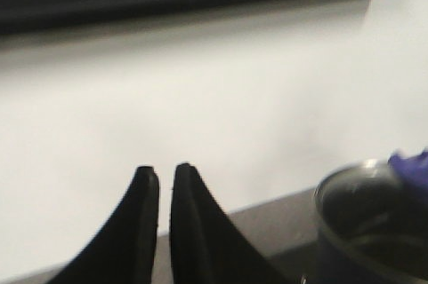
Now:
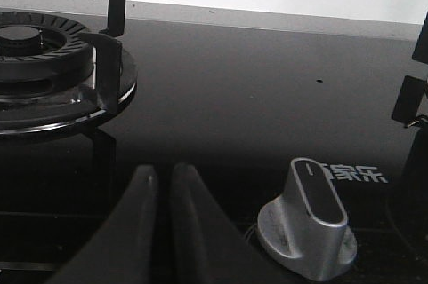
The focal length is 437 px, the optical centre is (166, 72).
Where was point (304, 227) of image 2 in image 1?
out of view
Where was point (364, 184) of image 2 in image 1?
out of view
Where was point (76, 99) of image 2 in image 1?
out of view
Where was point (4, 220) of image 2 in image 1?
out of view
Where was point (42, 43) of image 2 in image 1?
out of view
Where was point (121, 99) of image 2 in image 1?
out of view
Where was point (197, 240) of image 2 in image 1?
on the gripper
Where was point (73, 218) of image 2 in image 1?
out of view
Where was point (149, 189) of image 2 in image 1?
on the gripper
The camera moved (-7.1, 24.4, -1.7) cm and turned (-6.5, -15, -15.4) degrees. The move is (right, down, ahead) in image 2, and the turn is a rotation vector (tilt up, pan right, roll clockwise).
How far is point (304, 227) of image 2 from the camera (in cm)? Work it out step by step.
In image 1: out of view, so can't triangulate
Estimated depth ≈ 17.9 cm
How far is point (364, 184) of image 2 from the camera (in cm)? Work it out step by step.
In image 1: out of view, so can't triangulate
Estimated depth ≈ 24.9 cm
